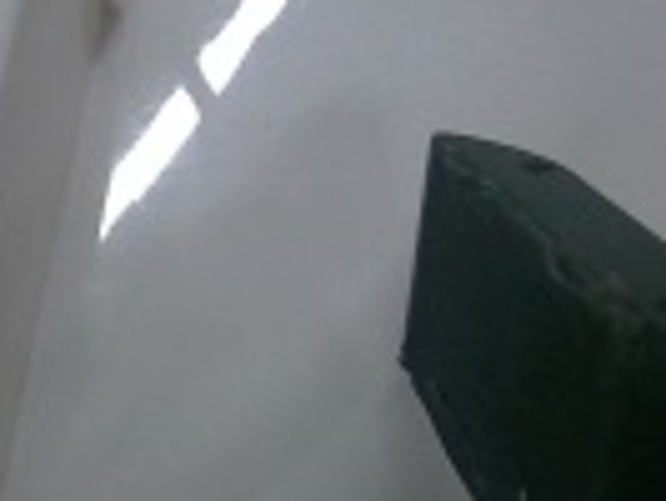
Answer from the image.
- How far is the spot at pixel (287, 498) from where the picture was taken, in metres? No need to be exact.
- Close to 0.12 metres.
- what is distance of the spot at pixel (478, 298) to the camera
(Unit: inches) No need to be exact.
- The camera is 4 inches from the spot at pixel (478, 298).
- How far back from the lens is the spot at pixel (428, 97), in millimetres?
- 130 millimetres or so.
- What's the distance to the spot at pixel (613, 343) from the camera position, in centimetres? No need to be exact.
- It's roughly 8 centimetres from the lens.
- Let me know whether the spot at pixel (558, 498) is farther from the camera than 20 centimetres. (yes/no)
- no
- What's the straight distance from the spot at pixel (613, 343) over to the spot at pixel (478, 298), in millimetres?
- About 18 millimetres.
